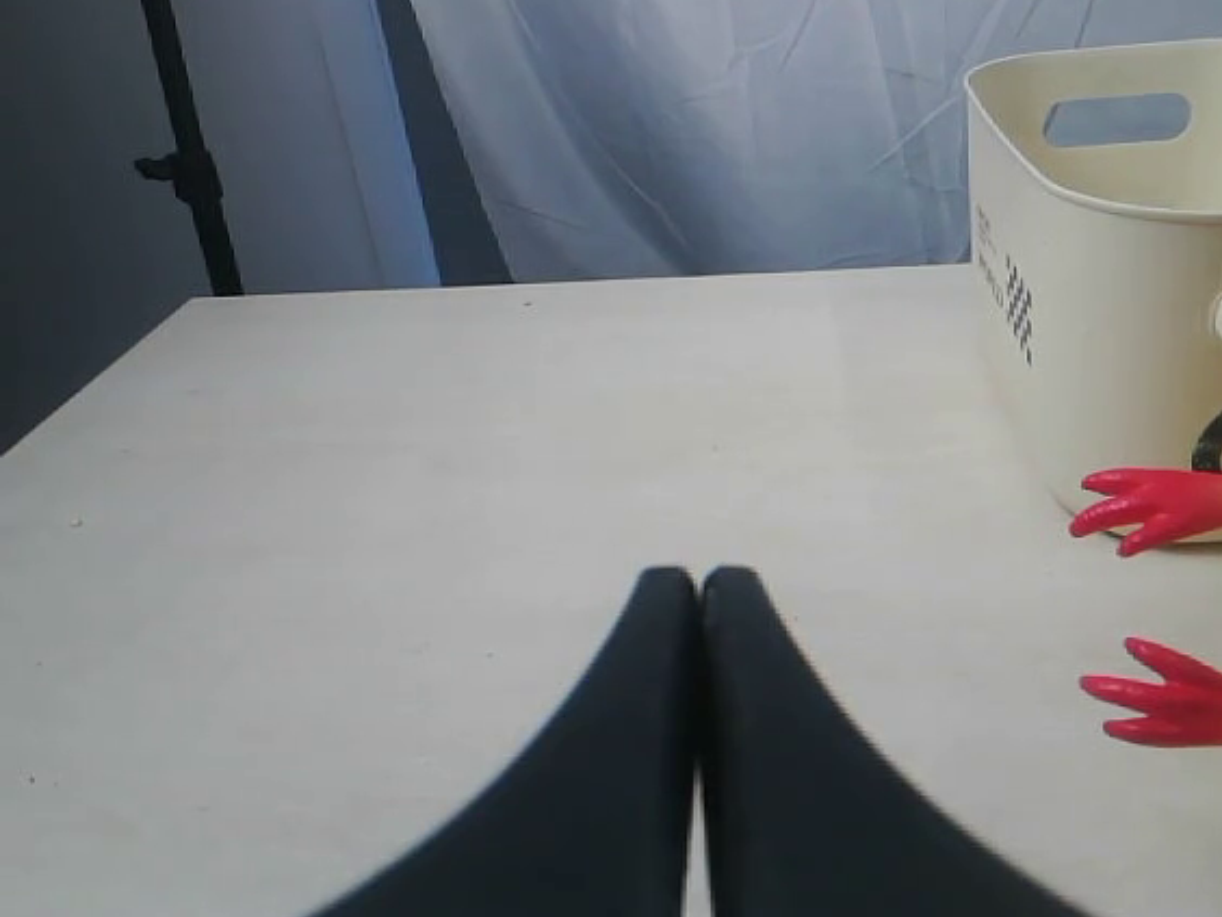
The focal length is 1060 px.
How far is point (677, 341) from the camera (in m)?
0.621
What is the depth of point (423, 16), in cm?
91.5
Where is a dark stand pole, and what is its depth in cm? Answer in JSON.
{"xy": [189, 168], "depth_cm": 78.6}
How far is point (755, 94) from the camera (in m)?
0.819
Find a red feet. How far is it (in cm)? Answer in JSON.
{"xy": [1201, 707], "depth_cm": 24.8}
